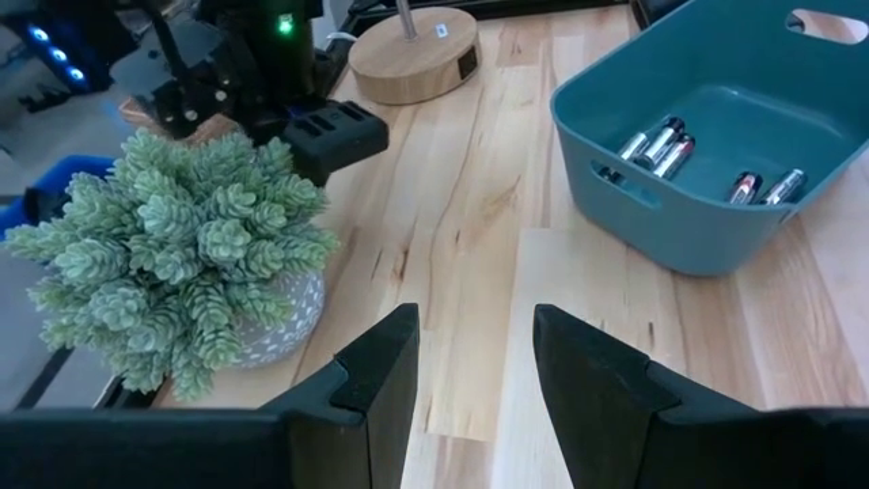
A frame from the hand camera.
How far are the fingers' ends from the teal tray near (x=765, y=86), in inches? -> 13.8 in
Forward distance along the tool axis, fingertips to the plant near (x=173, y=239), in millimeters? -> 86 mm
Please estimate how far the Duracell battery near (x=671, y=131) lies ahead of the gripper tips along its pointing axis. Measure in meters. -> 0.236 m
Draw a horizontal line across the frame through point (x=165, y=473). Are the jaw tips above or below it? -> above
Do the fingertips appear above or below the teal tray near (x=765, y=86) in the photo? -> below
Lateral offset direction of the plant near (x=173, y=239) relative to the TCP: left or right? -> left
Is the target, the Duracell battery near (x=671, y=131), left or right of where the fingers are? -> right
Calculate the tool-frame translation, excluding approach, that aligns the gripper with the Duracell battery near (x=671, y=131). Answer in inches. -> right: 6.3 in, then up: 1.1 in
